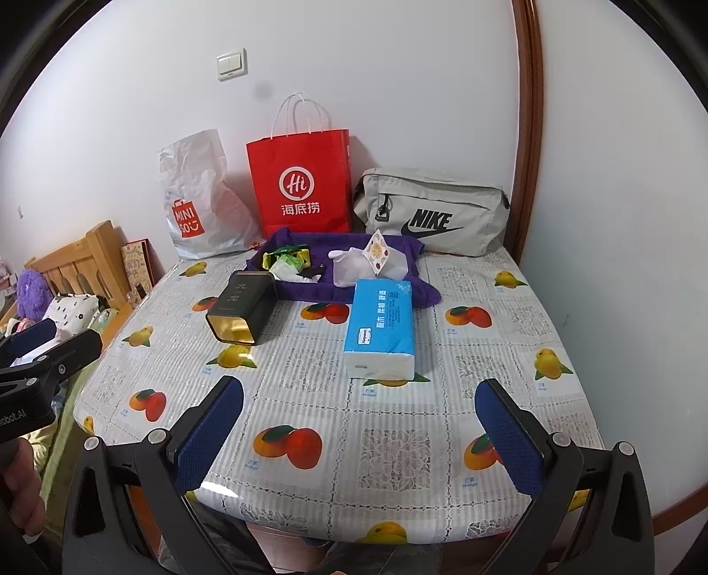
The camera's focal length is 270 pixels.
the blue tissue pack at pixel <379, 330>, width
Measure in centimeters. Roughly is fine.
8 centimeters
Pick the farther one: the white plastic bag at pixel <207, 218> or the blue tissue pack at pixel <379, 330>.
The white plastic bag
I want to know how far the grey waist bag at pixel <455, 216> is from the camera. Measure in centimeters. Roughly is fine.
56 centimeters
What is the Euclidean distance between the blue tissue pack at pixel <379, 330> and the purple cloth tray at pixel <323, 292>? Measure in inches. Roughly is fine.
6 inches
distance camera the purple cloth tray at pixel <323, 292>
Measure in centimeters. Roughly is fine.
47 centimeters
